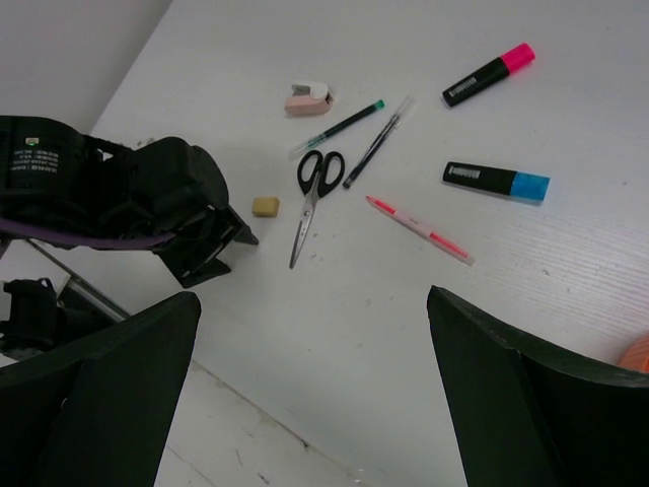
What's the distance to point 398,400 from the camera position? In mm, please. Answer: I'd estimate 398 mm.
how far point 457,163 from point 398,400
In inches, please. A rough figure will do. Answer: The distance is about 10 in.
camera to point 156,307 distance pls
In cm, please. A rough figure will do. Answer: Its depth is about 12 cm.
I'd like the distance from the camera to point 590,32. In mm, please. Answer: Its depth is about 442 mm.
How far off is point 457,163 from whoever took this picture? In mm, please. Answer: It's roughly 442 mm from the lens.
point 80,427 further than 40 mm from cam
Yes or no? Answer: Yes.
